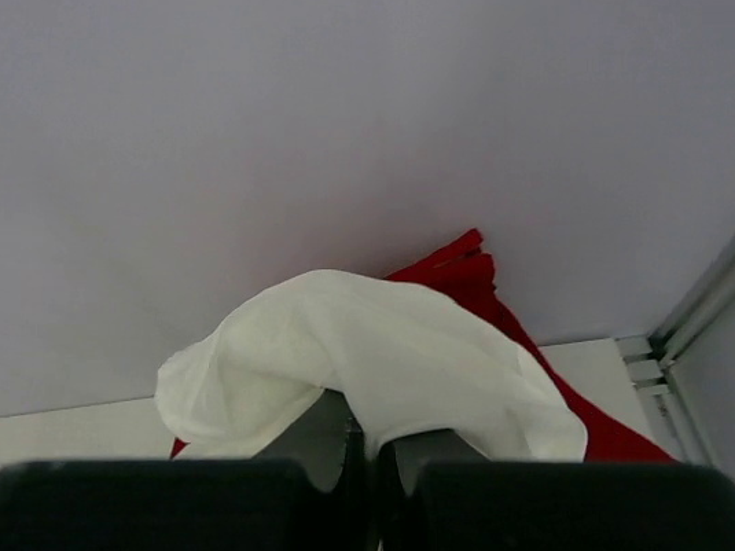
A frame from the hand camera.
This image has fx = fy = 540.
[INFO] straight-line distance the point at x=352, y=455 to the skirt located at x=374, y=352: 3.5 centimeters
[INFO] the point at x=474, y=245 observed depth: 39.3 centimeters
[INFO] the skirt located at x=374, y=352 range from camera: 11.4 centimeters
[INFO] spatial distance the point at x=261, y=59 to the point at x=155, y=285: 20.5 centimeters
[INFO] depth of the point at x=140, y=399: 55.6 centimeters
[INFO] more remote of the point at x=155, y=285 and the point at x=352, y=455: the point at x=155, y=285
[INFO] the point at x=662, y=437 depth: 52.1 centimeters
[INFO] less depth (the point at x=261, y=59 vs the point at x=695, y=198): the point at x=261, y=59
